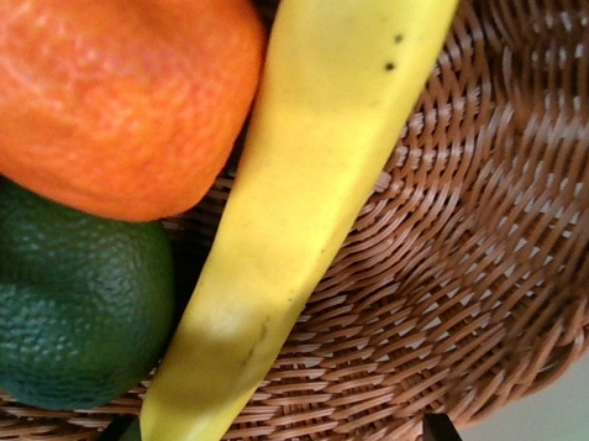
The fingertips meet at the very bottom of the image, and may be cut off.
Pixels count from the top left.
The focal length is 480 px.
In the wrist camera view, aligning the jaws with the orange fruit at (90,74) takes a move of 0.032 meters left and 0.100 meters up.
In the wrist camera view, aligning the jaws with the banana takes a move of 0.007 meters right and 0.070 meters up.
In the wrist camera view, aligning the jaws with the dark green fruit at (66,303) takes a move of 0.057 meters left and 0.048 meters up.
